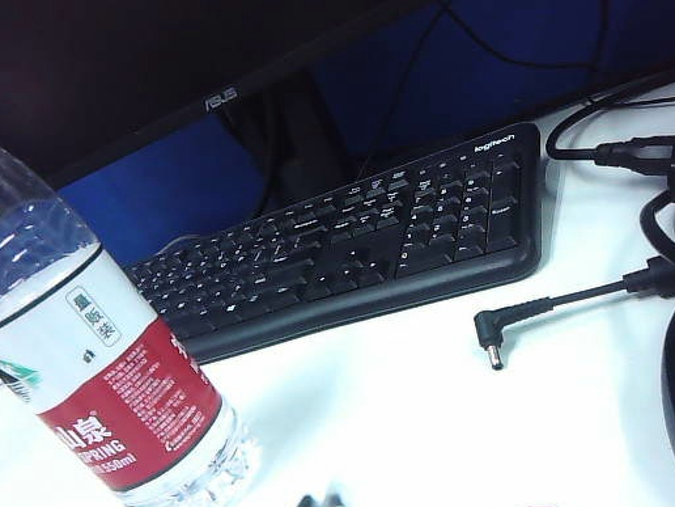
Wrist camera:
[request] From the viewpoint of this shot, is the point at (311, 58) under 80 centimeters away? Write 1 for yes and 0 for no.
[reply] 1
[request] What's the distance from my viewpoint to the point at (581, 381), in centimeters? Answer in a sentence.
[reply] In camera coordinates, the point at (581, 381) has a depth of 23.8 centimeters.
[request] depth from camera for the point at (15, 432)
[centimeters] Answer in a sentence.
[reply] The point at (15, 432) is at a depth of 47.9 centimeters.
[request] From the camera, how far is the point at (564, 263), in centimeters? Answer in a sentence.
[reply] The point at (564, 263) lies at roughly 31.1 centimeters from the camera.
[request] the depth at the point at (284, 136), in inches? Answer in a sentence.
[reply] The camera is separated from the point at (284, 136) by 19.7 inches.
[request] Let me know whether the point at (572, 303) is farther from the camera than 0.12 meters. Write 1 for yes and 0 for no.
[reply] 1
